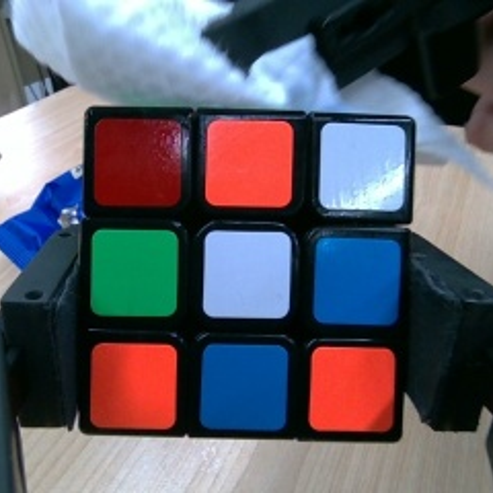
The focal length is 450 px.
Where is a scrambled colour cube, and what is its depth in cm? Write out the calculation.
Pixel: (247, 272)
Edges: (81, 268), (406, 279)
Size in pixels = sqrt((406 - 81)^2 + (279 - 268)^2) = 325 px
True size ≈ 5.9 cm
Distance from the camera = focal length * true size / size in pixels = 450 * 5.9 / 325 = 8.2 cm
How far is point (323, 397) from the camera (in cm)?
7.9
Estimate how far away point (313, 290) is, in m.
0.08
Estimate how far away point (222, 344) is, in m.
0.08
